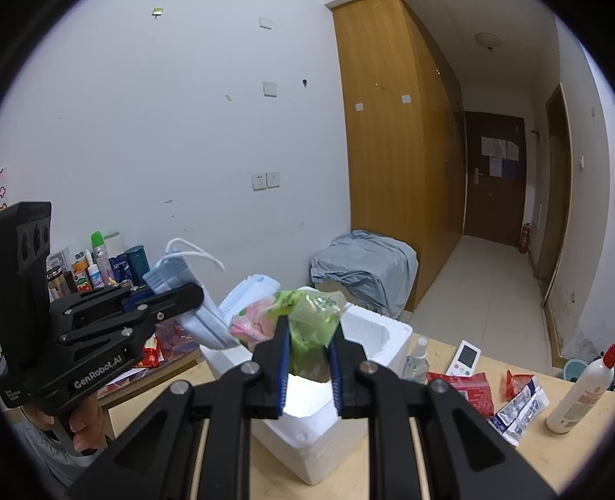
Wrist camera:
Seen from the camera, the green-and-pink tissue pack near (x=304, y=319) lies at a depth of 0.1 m.
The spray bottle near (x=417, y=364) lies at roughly 0.3 m from the camera.
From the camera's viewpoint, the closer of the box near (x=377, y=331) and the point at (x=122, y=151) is the box near (x=377, y=331).
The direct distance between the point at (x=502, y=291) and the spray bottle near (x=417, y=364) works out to 2.3 m.
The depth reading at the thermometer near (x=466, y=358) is 0.3 m.
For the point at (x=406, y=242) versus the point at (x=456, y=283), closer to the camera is the point at (x=406, y=242).
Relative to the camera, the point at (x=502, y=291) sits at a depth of 1.7 m.
